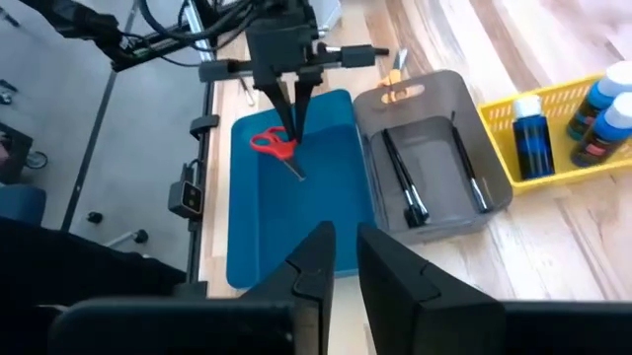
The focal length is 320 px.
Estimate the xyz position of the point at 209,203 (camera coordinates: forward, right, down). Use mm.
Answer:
(520, -172, 39)

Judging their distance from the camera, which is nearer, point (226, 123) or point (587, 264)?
point (587, 264)

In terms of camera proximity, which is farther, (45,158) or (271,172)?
(45,158)

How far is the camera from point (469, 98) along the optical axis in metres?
0.378

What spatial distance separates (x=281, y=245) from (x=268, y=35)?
28.0 centimetres

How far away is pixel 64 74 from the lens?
278.2 cm

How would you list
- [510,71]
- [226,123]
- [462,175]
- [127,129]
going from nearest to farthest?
[462,175] → [510,71] → [226,123] → [127,129]

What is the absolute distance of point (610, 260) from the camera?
0.329 metres

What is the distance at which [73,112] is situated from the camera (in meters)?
2.443

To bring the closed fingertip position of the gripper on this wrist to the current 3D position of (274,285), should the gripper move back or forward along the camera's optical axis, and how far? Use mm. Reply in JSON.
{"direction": "back", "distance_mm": 46}

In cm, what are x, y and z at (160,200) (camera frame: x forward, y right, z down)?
(173.7, -84.5, 11.6)

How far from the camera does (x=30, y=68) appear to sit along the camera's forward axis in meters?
3.027

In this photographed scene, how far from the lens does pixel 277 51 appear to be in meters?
0.277

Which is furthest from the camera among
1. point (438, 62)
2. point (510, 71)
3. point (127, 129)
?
point (127, 129)

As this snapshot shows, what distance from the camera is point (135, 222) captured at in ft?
5.644

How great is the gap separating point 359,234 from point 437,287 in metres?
0.035

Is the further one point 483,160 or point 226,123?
point 226,123

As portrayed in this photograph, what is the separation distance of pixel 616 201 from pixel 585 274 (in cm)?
9.3

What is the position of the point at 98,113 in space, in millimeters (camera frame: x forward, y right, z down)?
(2325, -1591, -479)

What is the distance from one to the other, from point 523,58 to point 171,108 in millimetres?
2062

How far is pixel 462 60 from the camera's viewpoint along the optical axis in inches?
19.53

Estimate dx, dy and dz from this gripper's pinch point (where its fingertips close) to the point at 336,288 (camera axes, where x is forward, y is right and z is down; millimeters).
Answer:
(292, 15, 118)

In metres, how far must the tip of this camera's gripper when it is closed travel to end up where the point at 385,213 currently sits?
0.325

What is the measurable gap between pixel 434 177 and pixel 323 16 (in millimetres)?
370

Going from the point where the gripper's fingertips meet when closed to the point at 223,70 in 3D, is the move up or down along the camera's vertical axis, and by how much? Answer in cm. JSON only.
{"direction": "up", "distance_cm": 13.2}

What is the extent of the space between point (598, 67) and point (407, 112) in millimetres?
256

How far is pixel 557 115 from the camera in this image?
15.89 inches
